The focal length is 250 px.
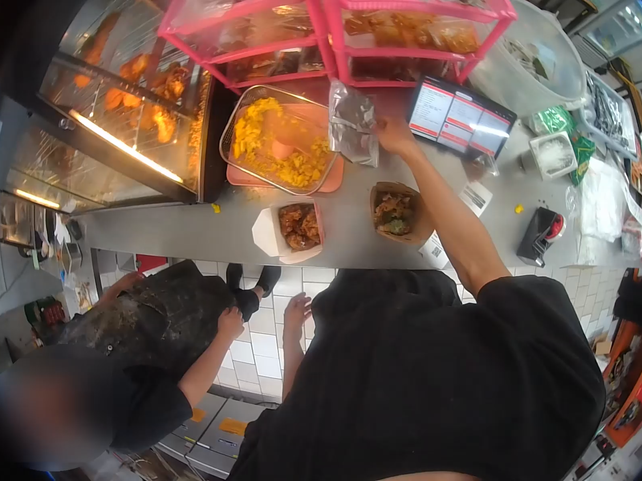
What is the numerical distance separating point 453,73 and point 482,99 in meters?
0.09

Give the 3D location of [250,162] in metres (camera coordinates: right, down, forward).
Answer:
(-0.178, -0.193, 0.580)

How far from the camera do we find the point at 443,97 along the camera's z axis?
1.416 ft

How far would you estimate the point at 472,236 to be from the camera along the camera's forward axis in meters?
0.30

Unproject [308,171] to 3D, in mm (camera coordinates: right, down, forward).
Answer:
(-31, -160, 565)

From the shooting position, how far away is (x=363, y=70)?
19.48 inches

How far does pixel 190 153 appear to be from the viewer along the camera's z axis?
492mm

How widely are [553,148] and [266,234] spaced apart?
0.74m

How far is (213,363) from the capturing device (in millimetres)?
651

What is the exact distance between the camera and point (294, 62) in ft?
1.74

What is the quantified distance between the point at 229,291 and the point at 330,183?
615 millimetres

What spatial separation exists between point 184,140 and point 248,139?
165 millimetres

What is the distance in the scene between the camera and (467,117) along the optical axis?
43.9 centimetres

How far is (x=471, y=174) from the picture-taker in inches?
19.99

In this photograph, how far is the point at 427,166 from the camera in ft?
1.20

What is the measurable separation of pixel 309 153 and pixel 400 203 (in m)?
0.24

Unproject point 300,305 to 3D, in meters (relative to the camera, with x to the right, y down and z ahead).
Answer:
(-0.057, 0.178, 0.658)

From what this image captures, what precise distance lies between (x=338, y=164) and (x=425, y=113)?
24.0 centimetres
